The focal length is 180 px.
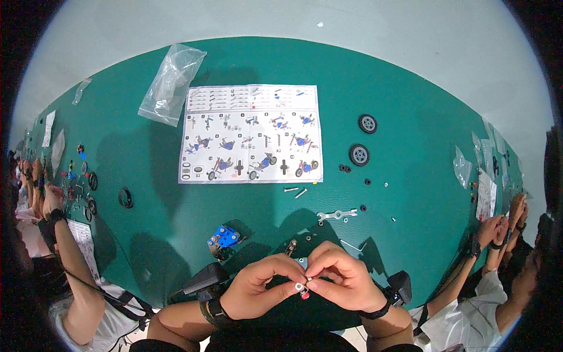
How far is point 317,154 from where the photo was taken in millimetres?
281

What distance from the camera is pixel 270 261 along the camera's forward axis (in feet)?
0.604

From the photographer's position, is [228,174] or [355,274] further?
[228,174]

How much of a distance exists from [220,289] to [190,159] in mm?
199

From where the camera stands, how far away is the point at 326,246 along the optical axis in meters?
0.211

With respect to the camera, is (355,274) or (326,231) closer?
(355,274)

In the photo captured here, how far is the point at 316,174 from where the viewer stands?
0.275 metres

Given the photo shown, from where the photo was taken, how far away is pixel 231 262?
25.5cm

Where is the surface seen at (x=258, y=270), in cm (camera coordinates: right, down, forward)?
(-2.8, 11.0, 18.0)

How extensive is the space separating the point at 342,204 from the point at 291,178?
93 millimetres

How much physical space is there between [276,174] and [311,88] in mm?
163

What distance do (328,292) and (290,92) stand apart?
30.5 cm

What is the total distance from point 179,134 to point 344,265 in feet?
1.018

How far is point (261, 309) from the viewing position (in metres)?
0.166

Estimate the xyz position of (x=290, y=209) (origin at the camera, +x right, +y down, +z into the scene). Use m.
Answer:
(0.011, 0.056, 0.269)

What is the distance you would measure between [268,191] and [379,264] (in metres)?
0.248

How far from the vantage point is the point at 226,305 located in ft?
0.561

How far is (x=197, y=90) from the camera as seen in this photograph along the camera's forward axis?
0.266 metres

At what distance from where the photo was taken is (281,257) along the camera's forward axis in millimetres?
196

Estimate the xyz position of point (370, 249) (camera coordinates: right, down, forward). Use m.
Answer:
(0.154, 0.137, 0.273)
